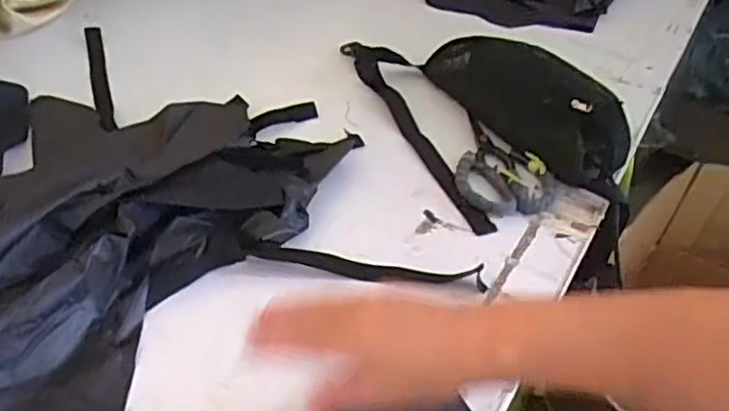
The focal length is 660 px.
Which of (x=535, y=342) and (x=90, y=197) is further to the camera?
(x=90, y=197)

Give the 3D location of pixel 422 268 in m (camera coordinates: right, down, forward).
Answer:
(0.055, 0.059, 0.619)

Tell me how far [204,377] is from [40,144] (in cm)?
33.7

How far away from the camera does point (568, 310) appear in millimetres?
408

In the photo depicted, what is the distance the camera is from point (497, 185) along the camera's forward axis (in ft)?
2.258

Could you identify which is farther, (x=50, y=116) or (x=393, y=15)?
(x=393, y=15)

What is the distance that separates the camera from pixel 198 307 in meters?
0.563

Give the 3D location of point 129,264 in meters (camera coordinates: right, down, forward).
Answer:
(-0.202, 0.051, 0.566)

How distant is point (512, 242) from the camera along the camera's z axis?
64.1 centimetres

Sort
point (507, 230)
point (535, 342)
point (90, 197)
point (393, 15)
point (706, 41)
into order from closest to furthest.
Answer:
point (535, 342), point (90, 197), point (507, 230), point (393, 15), point (706, 41)

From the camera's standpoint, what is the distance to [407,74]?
0.855 meters

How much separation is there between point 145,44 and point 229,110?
0.338 m

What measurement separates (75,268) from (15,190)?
0.150m

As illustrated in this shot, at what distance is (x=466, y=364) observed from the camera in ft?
1.320

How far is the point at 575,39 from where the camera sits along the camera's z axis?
3.146 ft

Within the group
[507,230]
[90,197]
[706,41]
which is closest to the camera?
[90,197]

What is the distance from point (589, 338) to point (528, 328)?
3.6 cm

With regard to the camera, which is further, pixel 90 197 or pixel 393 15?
pixel 393 15

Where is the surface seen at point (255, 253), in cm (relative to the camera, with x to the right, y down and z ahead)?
(-9.9, 4.4, 59.8)

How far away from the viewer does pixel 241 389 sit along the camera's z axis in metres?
0.519

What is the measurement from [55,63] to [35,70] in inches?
1.10

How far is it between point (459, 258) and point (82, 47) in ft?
1.873

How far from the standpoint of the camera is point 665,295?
1.345 feet
